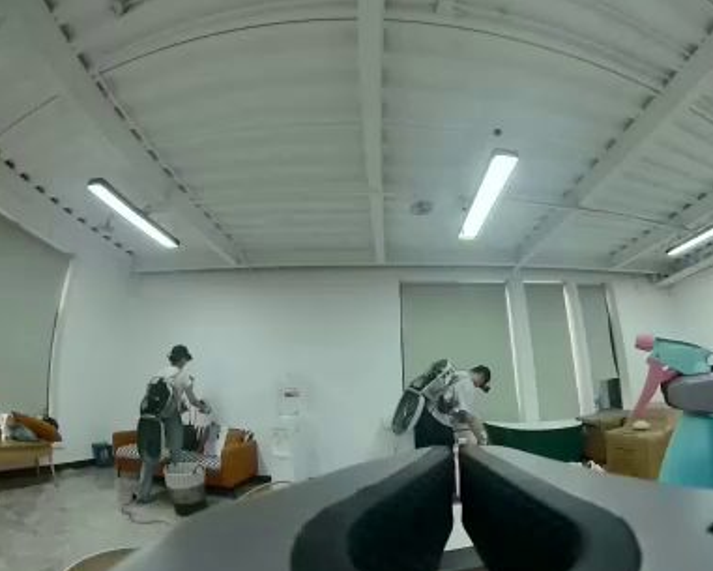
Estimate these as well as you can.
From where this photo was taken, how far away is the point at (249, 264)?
Roughly 12.3 feet.
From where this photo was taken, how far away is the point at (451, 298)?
Roughly 11.7 feet.
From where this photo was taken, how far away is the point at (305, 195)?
Roughly 8.8 feet.
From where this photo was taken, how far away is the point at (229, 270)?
Roughly 12.9 feet.
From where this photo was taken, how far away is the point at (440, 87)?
Roughly 4.8 feet.
